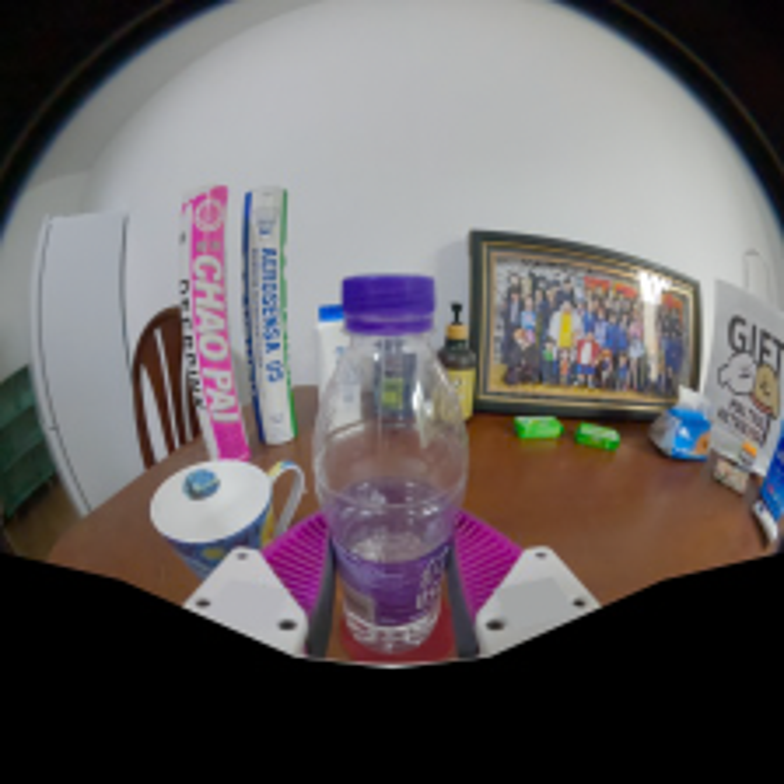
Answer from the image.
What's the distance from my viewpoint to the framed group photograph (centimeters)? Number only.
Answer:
51.1
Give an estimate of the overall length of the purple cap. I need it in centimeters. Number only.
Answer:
2.6
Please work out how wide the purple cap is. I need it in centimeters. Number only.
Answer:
1.6
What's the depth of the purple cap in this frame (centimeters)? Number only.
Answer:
8.5
